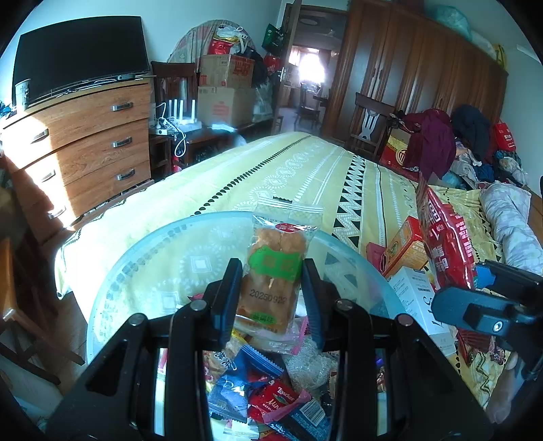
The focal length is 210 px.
Q: Would you say the orange-red carton located at [406, 244] is behind the green label located at [273, 274], depth-wise, from the camera's view? (yes/no)
A: yes
Q: distance the green label located at [273, 274] and the orange-red carton located at [406, 244]
Use m. A rough figure will do.
A: roughly 0.35 m
Q: In this image, which is closer: the white box located at [419, 305] or the yellow patterned bed cover located at [305, 176]?
A: the white box
